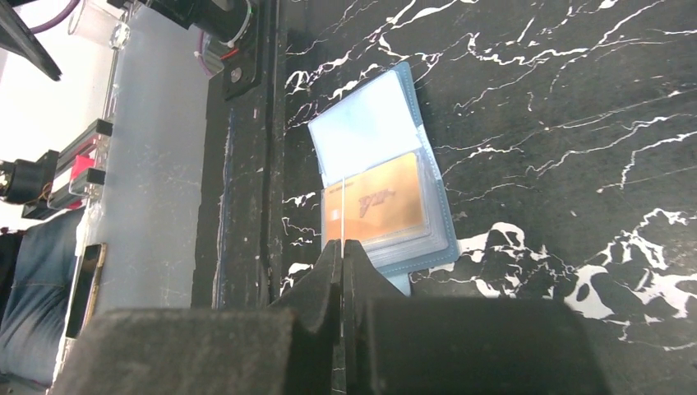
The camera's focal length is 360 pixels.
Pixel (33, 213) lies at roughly 88.9 cm from the camera.
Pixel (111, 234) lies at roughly 62.9 cm from the camera.
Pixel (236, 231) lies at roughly 39.8 cm from the camera.
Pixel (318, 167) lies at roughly 33.5 cm from the camera.
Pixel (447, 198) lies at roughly 24.8 cm from the camera.
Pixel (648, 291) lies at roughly 17.3 cm from the camera.
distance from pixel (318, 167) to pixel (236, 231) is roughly 13.3 cm
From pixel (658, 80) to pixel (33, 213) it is 119.4 cm.
